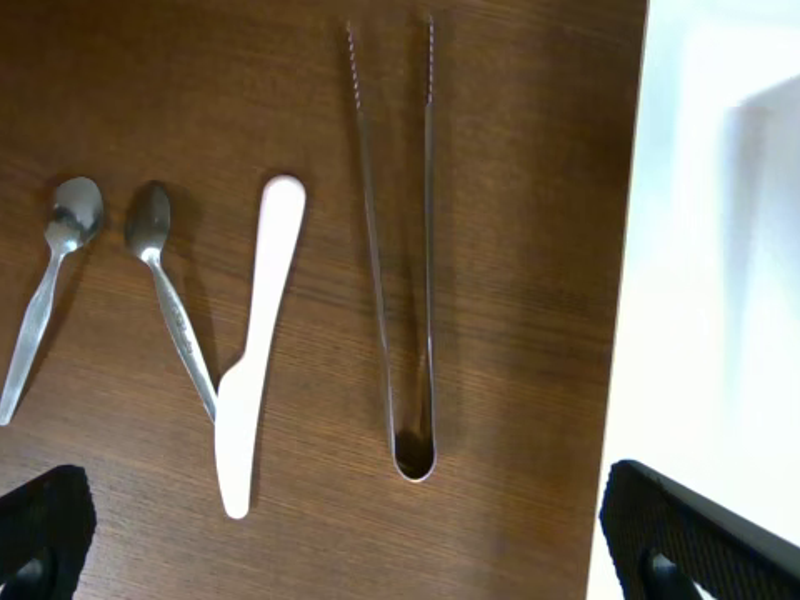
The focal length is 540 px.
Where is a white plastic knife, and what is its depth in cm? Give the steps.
Position in the image: (240, 389)
Edges: (223, 500), (284, 176)
Apparent span = √((284 - 223)² + (500 - 176)²) = 330 px
Physical span ≈ 16.9 cm
Distance = focal length · physical span / apparent span = 540 · 16.9 / 330 = 27.7 cm
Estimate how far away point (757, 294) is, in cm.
25.3
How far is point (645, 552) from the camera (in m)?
0.083
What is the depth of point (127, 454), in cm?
28.2
